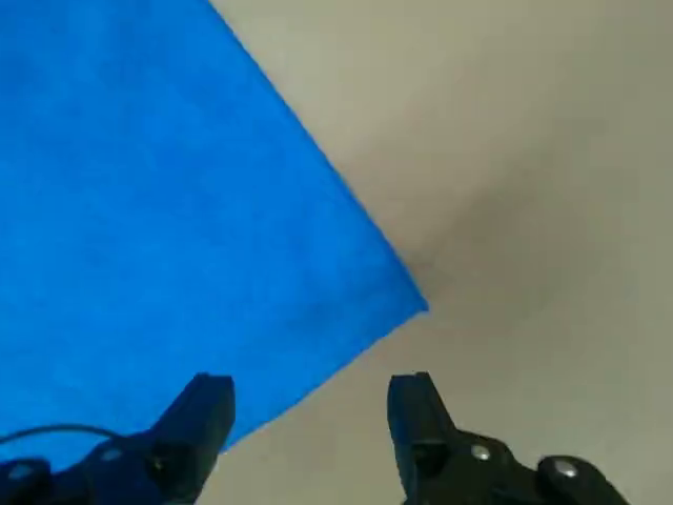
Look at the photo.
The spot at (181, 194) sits 0.242 m from the camera.
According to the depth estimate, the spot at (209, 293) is 0.259 m from the camera.
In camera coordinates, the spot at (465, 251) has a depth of 0.254 m.
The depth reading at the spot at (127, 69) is 0.222 m.
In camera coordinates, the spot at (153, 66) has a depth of 0.222 m.
